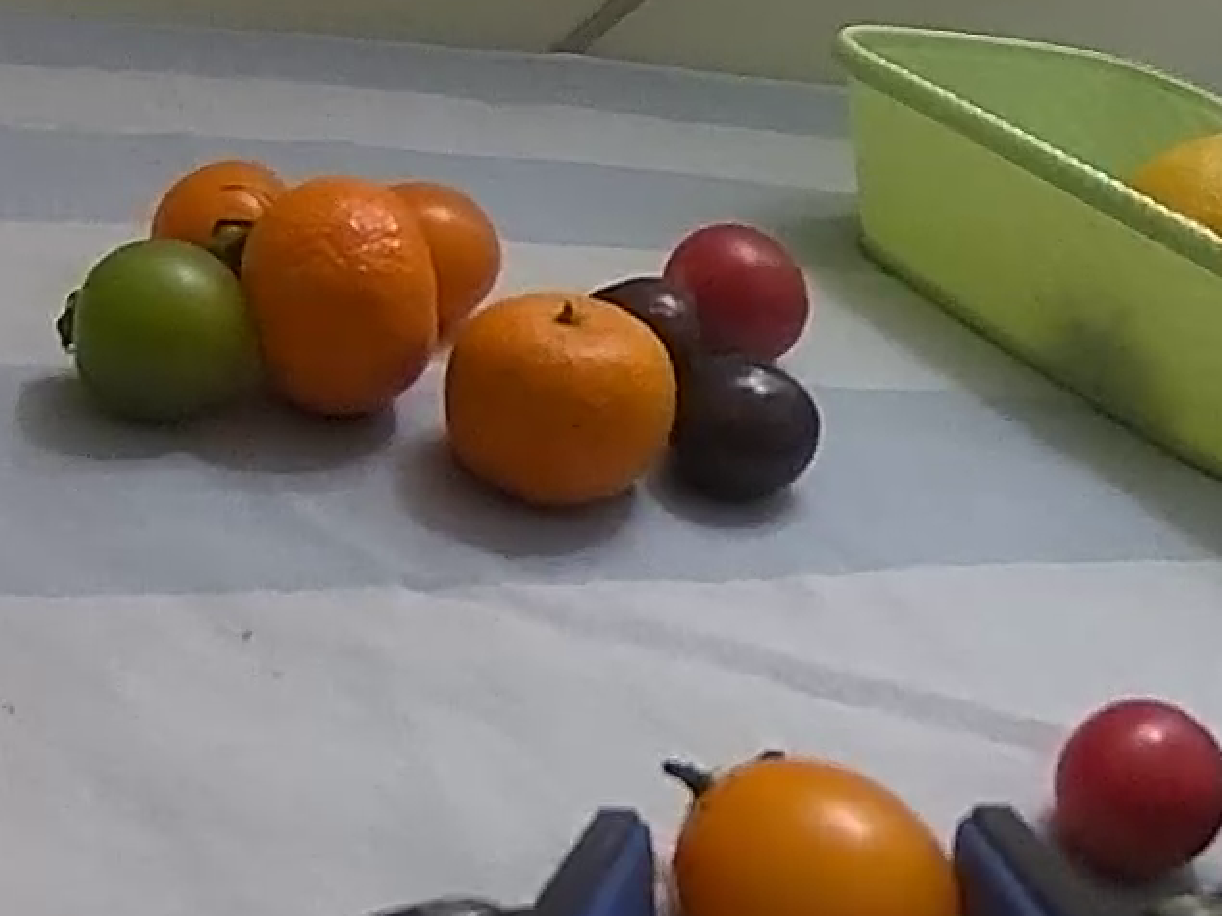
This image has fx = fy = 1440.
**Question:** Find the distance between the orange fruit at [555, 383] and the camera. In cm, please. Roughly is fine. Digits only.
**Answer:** 21

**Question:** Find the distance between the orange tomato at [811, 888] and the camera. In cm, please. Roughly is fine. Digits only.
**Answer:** 14

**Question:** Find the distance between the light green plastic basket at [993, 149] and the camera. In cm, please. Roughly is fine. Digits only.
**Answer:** 31

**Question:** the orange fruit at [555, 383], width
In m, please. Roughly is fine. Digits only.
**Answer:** 0.04

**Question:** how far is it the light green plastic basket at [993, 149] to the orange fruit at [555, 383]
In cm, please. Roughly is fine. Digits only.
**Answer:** 14

